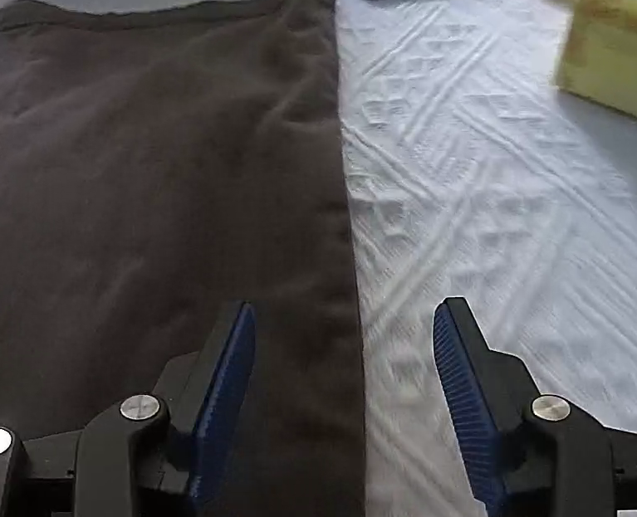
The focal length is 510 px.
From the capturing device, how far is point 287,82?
19.3 cm

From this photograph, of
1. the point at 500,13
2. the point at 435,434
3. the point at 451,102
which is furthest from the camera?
the point at 500,13

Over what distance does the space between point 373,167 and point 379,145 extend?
0.43 inches

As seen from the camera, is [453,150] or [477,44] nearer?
[453,150]

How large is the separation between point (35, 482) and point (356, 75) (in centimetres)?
18.9

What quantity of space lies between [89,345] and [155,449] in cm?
6.8

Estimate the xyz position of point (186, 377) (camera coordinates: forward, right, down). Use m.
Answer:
(0.093, -0.025, 0.023)

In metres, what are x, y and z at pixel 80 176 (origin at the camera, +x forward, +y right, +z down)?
(0.165, -0.084, -0.026)

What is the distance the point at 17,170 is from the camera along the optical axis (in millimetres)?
171

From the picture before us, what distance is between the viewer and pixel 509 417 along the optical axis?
3.13 inches

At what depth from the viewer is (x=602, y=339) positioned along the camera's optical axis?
13.6cm

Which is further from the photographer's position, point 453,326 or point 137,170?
point 137,170

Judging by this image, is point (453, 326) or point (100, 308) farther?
point (100, 308)

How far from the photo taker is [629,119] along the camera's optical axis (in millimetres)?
180

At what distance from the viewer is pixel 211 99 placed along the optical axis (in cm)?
18.7

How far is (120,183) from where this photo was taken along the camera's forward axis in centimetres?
16.5

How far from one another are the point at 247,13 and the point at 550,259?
6.95 inches

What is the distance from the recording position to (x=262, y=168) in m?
0.169

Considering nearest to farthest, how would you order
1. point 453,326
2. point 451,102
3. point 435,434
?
point 453,326 < point 435,434 < point 451,102

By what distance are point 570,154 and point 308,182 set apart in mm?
99

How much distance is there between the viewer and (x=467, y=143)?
0.181 meters

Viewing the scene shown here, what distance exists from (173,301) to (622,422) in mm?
132

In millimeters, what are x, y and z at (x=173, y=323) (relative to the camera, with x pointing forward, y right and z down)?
(139, -40, 19)
